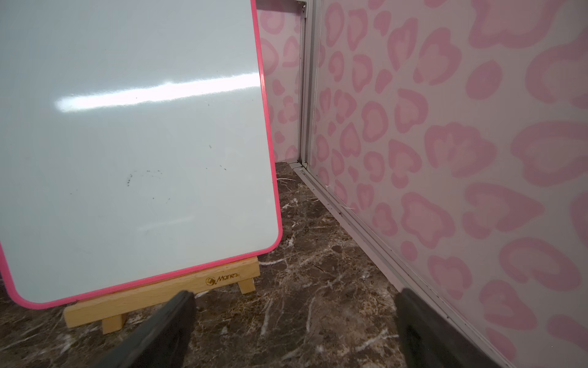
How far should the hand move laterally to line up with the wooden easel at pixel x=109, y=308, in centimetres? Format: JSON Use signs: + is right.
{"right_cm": -18.9}

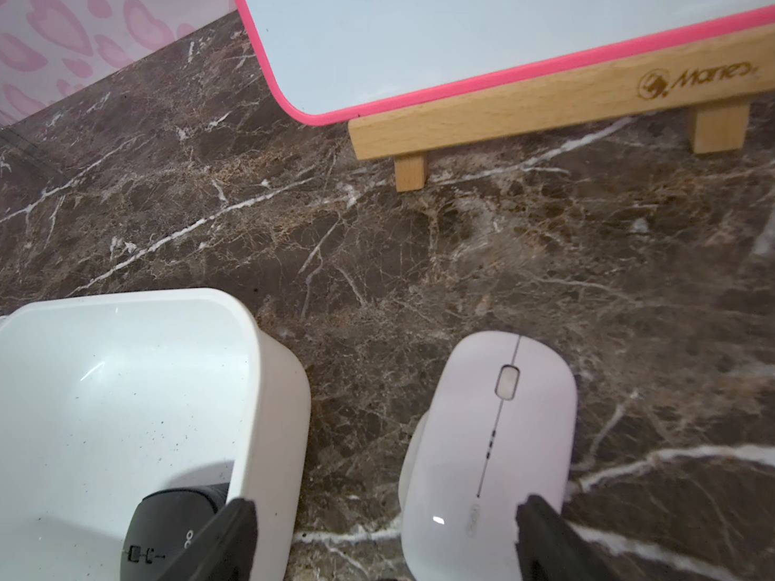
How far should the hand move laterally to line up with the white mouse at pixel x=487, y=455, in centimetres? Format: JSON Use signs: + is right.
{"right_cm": 4.2}

